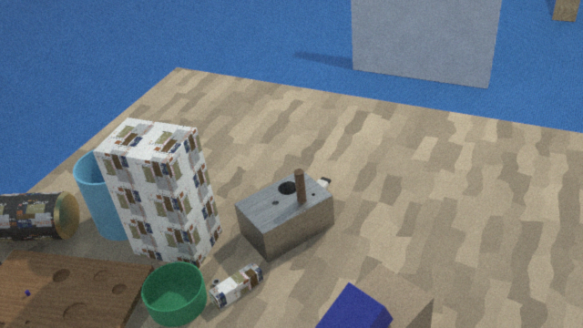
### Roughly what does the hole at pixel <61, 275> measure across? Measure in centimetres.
2.2

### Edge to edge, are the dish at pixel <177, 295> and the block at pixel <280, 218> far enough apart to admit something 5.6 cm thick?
yes

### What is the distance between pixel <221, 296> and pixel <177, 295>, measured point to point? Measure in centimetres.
6.5

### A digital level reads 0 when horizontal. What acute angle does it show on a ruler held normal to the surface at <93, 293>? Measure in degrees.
90

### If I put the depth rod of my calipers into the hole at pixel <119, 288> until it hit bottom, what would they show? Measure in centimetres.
0.5

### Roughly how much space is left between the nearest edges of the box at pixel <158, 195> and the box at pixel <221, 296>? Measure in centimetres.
5.4

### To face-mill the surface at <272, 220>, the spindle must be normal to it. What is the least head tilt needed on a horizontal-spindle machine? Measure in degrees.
90

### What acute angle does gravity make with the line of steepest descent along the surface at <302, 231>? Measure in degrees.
0

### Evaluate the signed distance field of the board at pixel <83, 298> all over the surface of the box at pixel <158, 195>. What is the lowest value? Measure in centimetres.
1.6

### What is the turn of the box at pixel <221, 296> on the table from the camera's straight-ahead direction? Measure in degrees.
55

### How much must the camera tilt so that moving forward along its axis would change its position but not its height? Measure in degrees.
38

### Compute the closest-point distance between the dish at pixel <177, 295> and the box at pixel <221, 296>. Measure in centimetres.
0.4

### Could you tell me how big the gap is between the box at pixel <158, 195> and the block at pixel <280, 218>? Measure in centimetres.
2.5

